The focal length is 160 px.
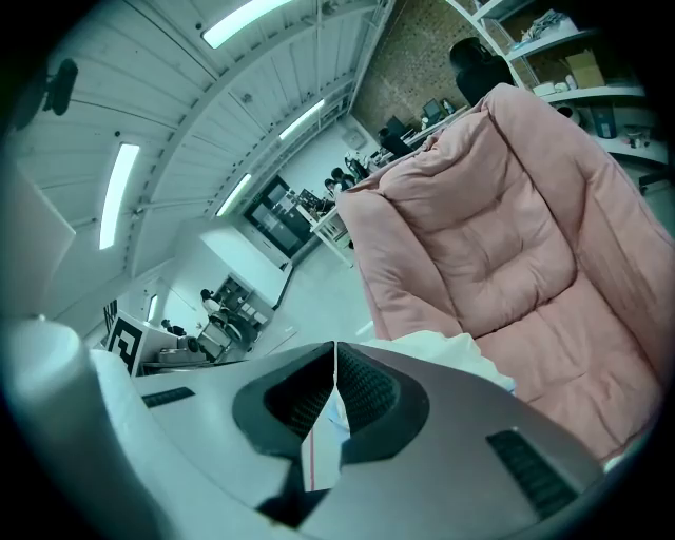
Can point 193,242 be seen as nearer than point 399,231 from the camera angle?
No

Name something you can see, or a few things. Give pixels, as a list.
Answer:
- cloth [448, 347]

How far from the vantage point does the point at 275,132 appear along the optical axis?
2.654 meters

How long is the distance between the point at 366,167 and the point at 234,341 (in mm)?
3993

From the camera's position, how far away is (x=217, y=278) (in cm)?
296.8

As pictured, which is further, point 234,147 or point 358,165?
point 234,147

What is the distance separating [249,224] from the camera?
4.218 m

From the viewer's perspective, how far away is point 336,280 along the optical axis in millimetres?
2358

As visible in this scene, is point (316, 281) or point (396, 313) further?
point (316, 281)

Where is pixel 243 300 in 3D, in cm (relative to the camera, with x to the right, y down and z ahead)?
(-205.8, 69.6, 313.0)

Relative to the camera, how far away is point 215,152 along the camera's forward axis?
1964 mm

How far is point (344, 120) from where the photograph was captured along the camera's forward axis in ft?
11.772

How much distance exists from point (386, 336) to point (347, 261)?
76.09 inches

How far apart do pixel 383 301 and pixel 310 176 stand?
464.5 centimetres

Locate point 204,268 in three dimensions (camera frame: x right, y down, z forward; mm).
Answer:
(-2870, 10, 2834)

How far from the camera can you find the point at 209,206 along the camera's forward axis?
10.158ft

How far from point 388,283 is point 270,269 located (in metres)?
4.238

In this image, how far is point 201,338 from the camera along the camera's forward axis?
9.072 ft
